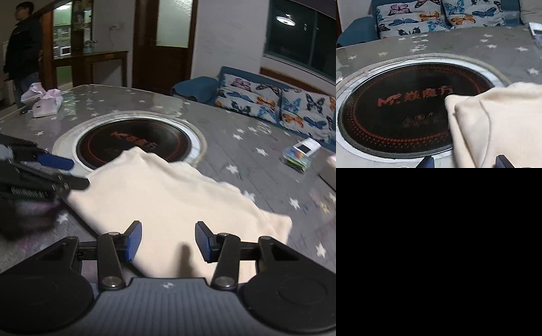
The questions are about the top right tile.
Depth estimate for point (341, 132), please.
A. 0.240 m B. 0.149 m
A
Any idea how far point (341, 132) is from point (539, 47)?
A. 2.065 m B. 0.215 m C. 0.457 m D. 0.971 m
C
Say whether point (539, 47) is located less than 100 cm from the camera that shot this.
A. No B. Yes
B
